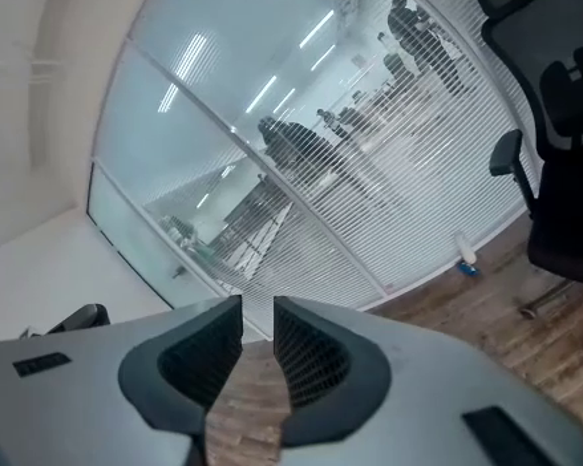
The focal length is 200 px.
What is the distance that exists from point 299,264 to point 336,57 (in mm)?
1029

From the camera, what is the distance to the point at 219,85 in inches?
28.69

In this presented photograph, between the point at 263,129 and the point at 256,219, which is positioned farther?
the point at 256,219

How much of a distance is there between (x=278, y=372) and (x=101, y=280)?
1.825 metres

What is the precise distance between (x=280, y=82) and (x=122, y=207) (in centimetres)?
152.1

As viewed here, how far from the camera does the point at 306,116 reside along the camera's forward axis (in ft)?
2.509

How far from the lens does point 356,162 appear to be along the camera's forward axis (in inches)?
32.68

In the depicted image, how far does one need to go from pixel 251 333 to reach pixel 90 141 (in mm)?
2096

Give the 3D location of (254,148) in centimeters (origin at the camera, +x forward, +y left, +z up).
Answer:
(87.1, 16.8, 39.7)

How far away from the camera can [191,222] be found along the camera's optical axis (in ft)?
3.827

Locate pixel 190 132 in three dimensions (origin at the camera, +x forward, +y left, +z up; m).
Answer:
(0.862, 0.516, 0.516)

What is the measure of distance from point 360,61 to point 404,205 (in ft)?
2.098

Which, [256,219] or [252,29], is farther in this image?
[256,219]

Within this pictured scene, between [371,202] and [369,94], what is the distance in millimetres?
463

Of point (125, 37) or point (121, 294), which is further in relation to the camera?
point (121, 294)

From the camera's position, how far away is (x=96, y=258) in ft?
4.898

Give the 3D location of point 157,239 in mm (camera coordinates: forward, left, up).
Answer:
(1336, 1015, -85)

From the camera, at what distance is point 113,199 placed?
1.253 meters

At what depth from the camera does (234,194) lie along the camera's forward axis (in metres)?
1.007

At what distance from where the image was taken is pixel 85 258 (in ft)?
4.678

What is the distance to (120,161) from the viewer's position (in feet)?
3.422
